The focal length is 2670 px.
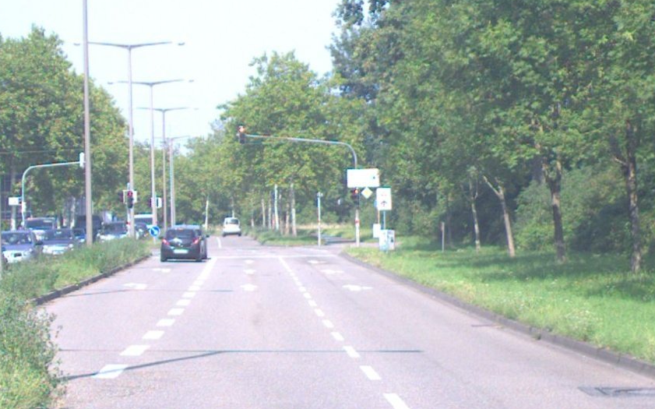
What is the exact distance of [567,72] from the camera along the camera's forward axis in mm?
59823

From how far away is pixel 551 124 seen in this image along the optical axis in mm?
60776

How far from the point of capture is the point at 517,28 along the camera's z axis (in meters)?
60.2

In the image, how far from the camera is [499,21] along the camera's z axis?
6055 cm

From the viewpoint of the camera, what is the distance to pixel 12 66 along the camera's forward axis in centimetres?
5834

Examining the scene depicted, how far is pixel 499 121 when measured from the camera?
2478 inches
